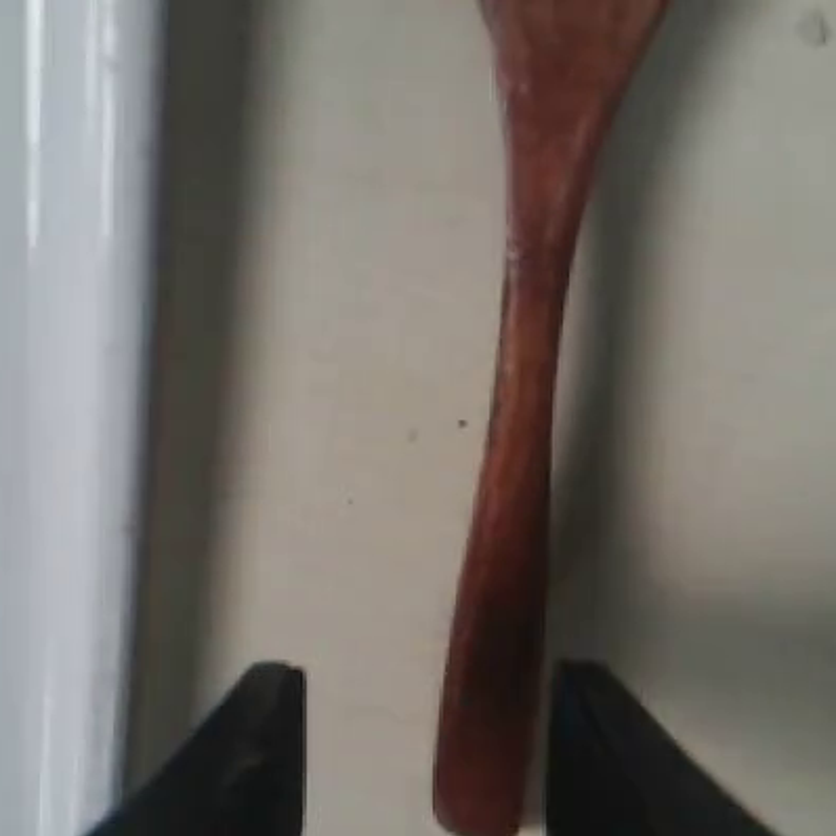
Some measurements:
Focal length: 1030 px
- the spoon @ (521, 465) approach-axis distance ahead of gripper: 2.9 centimeters
